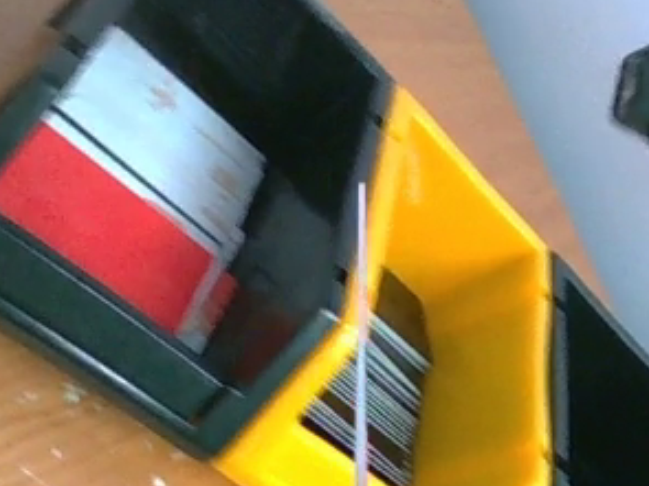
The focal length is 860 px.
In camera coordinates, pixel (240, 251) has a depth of 35.2 cm.
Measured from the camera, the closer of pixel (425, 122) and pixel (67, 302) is pixel (67, 302).
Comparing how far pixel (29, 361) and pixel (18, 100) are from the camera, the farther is pixel (29, 361).
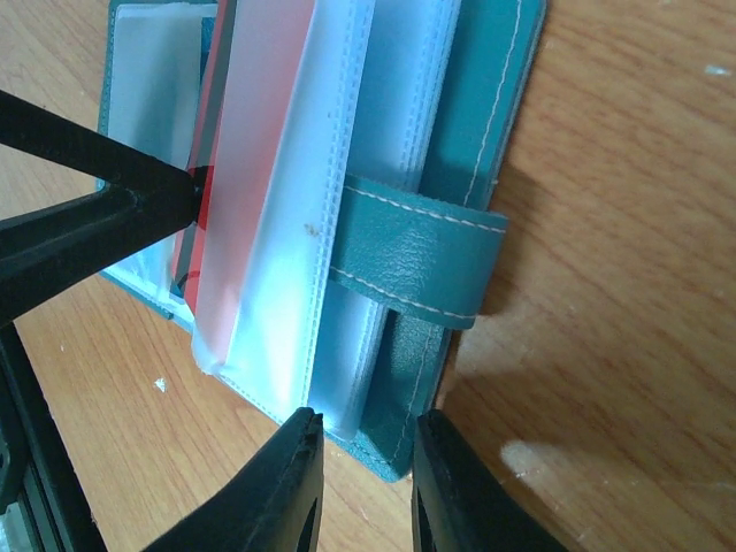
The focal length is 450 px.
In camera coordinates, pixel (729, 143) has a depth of 6.5 cm.
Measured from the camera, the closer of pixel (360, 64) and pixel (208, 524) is pixel (208, 524).
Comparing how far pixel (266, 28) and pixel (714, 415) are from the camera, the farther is pixel (266, 28).
